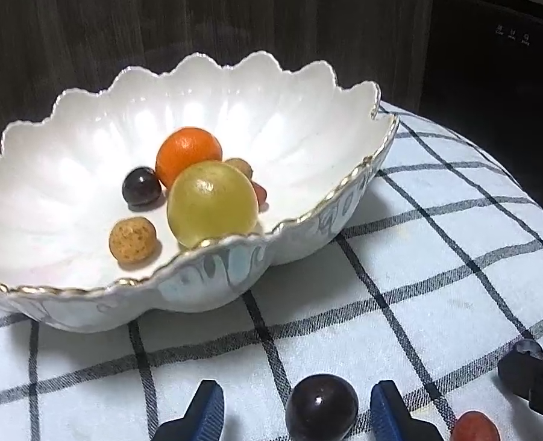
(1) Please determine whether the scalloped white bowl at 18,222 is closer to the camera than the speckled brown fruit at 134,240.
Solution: no
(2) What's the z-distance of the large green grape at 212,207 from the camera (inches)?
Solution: Roughly 6.9 inches.
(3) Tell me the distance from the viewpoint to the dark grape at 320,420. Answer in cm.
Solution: 10.9 centimeters.
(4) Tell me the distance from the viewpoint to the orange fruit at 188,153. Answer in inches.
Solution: It's roughly 8.7 inches from the lens.
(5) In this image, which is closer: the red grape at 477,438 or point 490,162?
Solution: The red grape at 477,438 is the nearer one.
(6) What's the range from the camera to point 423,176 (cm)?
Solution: Point 423,176 sits about 25.9 centimeters away.
